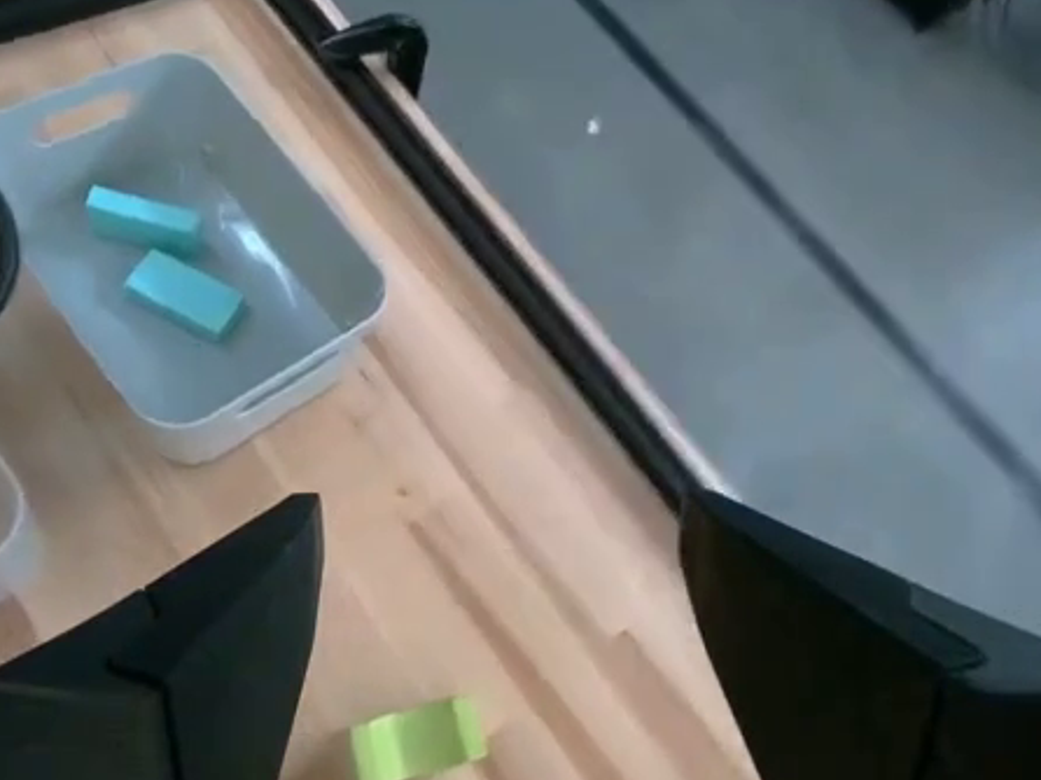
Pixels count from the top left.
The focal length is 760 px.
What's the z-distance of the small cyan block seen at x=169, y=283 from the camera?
42.6 centimetres
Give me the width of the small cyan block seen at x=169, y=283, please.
3.3 centimetres
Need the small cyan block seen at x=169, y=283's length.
6.3 centimetres
